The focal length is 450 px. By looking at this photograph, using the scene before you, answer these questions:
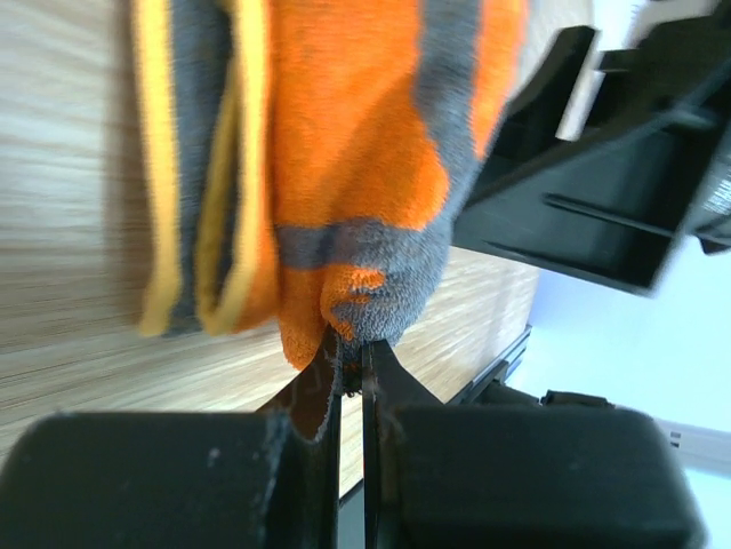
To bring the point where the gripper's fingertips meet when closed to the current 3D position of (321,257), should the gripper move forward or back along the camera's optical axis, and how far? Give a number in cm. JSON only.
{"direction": "back", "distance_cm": 1.8}

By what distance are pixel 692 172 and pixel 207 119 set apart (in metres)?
0.159

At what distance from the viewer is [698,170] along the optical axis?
15.2cm

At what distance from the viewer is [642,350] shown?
739 mm

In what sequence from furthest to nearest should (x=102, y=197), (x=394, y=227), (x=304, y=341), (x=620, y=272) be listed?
(x=620, y=272) > (x=304, y=341) > (x=394, y=227) > (x=102, y=197)

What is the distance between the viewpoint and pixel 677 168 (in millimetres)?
158

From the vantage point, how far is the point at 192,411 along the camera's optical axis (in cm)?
14.3

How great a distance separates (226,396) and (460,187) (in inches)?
4.16

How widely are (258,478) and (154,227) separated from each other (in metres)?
0.096

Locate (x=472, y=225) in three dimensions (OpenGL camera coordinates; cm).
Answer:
(3.7, 1.8, -15.5)

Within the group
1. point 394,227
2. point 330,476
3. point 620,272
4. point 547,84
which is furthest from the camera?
point 547,84

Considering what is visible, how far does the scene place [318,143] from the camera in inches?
4.67

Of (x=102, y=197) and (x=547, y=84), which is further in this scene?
(x=547, y=84)

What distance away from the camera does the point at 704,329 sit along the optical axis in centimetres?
69.3

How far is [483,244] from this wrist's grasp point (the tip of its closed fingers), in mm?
55

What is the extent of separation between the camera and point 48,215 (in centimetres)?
9.2

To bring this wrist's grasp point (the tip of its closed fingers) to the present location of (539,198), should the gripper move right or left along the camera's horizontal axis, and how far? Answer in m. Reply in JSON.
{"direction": "right", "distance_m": 0.064}

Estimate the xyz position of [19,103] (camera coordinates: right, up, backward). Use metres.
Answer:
(-0.065, 0.032, -0.083)

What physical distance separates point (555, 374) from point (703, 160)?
73.2cm

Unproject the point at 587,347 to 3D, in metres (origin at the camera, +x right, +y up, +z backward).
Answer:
(0.386, -0.122, -0.779)

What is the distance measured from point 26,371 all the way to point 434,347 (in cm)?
29.0

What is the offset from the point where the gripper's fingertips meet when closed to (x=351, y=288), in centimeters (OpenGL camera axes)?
(-0.1, 1.5, 2.6)

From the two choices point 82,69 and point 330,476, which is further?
point 82,69

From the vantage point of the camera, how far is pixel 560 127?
21.9 cm

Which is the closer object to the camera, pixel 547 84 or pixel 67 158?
pixel 67 158

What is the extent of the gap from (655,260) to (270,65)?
14.6 cm

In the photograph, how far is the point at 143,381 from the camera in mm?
125
